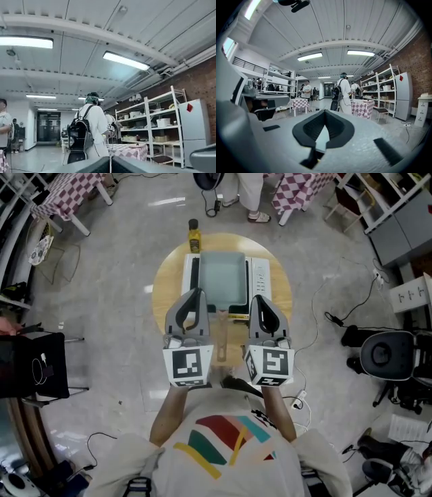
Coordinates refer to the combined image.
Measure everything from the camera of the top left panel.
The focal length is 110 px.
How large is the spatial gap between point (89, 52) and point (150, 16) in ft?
5.18

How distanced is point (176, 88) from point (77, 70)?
123.81 inches

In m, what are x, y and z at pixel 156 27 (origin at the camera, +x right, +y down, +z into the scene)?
(0.961, -1.227, 1.980)

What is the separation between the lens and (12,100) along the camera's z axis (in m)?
4.34

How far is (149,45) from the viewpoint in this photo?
8.178 feet

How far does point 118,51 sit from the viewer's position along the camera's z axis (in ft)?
8.73

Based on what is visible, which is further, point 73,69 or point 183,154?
point 73,69

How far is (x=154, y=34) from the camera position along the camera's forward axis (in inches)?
84.86

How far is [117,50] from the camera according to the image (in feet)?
8.60

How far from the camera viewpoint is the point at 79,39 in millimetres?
2224

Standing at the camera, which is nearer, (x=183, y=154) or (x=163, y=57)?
(x=183, y=154)

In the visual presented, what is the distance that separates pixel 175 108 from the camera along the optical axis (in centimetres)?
227.4

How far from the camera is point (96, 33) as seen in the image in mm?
1904

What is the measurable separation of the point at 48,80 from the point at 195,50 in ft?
15.79

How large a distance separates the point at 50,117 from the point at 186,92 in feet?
19.41

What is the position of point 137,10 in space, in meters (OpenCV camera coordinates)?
(0.504, -1.327, 1.676)

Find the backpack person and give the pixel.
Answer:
[88, 132]

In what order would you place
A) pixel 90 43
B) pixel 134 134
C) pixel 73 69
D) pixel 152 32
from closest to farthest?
pixel 152 32, pixel 90 43, pixel 73 69, pixel 134 134
